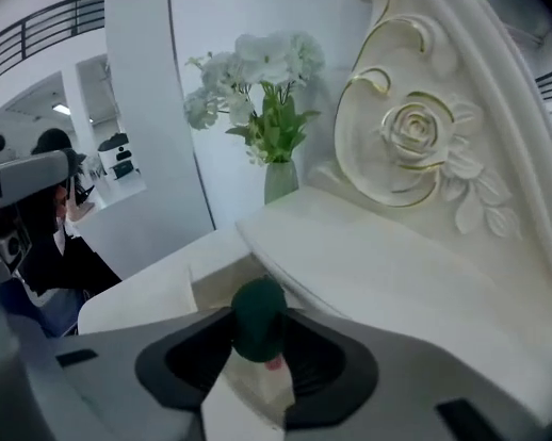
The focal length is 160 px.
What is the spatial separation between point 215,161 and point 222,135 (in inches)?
4.73

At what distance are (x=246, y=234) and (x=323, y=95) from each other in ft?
0.707

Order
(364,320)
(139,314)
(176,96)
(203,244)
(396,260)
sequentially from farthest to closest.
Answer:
1. (176,96)
2. (203,244)
3. (139,314)
4. (396,260)
5. (364,320)

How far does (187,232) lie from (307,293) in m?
0.812

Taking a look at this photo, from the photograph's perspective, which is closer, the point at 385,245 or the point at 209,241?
the point at 385,245

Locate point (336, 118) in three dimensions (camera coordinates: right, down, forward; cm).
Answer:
(6.7, -10.9, 15.7)

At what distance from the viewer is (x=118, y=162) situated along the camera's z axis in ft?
3.737

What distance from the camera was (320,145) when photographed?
0.237 metres

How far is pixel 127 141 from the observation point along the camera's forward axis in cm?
112.5

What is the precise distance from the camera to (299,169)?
0.937ft

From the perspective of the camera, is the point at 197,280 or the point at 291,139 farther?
the point at 291,139

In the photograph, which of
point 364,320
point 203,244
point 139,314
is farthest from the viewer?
point 203,244

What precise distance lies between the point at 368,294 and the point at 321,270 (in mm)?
40

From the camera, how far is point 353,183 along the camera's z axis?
6.98 inches

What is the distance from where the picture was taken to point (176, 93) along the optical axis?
463 mm

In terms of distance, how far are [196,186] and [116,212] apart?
0.376 m

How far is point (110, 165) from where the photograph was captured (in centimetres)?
109.1

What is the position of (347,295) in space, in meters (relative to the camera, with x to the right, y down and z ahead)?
(0.053, 0.053, 0.107)

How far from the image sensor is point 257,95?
0.269 m

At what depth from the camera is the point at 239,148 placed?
0.393 m

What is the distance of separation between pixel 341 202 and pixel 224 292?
0.577ft

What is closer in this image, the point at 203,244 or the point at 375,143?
the point at 375,143

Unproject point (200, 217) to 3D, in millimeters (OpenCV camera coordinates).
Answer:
(-392, -16, 786)
